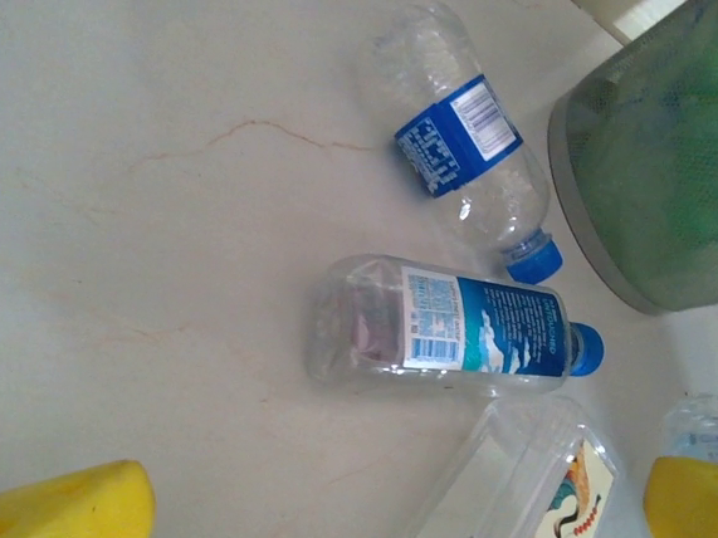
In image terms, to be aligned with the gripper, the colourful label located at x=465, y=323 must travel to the left.
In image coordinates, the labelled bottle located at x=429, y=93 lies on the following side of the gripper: right.
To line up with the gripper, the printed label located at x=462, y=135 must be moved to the left in this image.
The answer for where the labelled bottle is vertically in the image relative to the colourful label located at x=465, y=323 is up.
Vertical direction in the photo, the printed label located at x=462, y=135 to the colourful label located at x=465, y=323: down.
